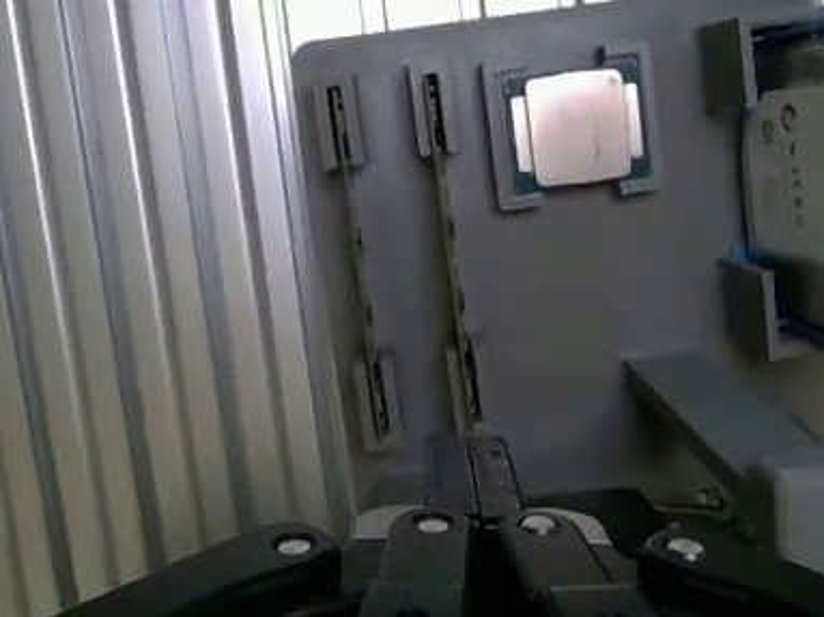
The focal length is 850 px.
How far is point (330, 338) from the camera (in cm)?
34.8
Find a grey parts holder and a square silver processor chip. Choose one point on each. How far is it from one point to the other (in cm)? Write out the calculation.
Grey parts holder: at (528, 304), depth ≈ 34.3 cm
Square silver processor chip: at (579, 130), depth ≈ 32.3 cm
Offset in the image plane ≈ 7.0 cm
Depth offset = 34.3 - 32.3 = 2.0 cm
Distance = sqrt(offset in the image plane^2 + depth offset^2) = sqrt(7.0^2 + 2.0^2) = 7.3 cm
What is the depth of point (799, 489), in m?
0.211
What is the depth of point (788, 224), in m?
0.303
